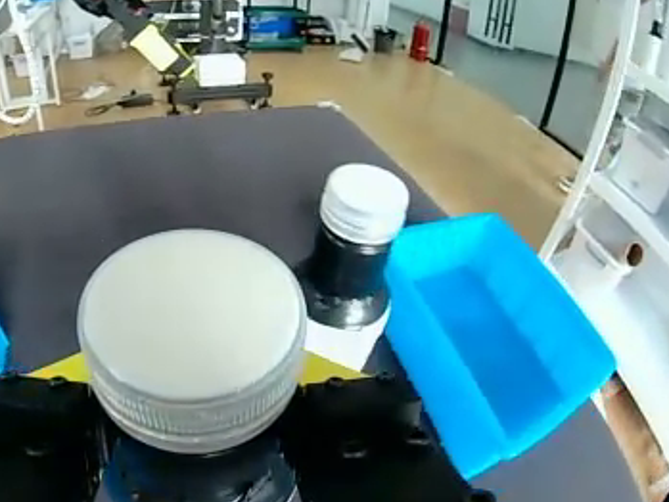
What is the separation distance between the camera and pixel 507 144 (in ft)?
9.031

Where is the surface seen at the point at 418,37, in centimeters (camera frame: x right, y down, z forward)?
(104.3, -221.1, 389.9)

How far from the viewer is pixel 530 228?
6.566 feet

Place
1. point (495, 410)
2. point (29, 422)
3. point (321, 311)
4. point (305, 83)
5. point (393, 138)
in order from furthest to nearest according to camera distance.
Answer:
point (305, 83) → point (393, 138) → point (495, 410) → point (321, 311) → point (29, 422)

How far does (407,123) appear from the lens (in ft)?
8.802

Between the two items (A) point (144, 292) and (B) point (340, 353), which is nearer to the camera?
(A) point (144, 292)

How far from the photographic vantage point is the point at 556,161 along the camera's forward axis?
274.9 cm

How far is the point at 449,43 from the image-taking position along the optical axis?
149.82 inches

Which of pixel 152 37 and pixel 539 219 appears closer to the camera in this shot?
pixel 152 37

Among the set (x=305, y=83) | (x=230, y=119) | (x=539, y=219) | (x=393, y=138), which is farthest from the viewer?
(x=305, y=83)

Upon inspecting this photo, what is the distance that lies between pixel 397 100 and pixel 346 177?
305.2cm

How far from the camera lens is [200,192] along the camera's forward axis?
48.4 cm

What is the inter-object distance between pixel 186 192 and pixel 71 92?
8.948 ft

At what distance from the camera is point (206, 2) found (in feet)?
6.672

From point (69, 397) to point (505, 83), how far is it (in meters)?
4.040

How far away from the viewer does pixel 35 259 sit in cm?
34.0

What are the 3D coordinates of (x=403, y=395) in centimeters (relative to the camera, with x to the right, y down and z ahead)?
(1.7, 3.2, 8.6)

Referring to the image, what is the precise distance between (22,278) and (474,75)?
4.172 meters

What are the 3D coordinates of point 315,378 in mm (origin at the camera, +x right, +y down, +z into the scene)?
(-3, 32, 99)

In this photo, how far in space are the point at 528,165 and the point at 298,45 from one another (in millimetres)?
2466

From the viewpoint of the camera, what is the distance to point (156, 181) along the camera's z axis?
1.592ft

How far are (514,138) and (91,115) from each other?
120.31 inches

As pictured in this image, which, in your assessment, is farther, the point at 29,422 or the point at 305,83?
the point at 305,83
